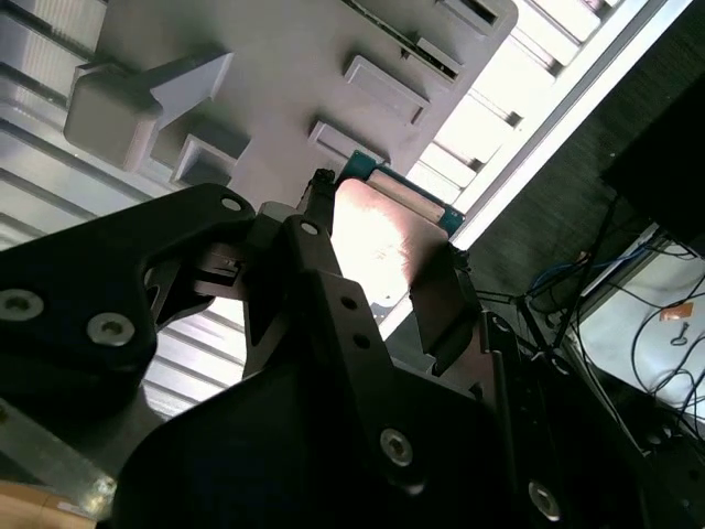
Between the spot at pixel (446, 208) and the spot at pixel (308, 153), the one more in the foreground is the spot at pixel (446, 208).
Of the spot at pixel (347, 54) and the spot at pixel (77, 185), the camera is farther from the spot at pixel (77, 185).
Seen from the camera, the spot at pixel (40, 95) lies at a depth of 29.9 centimetres.
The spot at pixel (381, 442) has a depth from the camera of 6.2 centimetres.
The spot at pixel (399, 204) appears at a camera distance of 14.3 centimetres.
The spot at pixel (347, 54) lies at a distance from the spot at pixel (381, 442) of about 26.5 centimetres.
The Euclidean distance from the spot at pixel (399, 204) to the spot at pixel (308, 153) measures 18.4 centimetres.
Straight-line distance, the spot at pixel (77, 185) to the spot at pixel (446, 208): 31.0 centimetres.
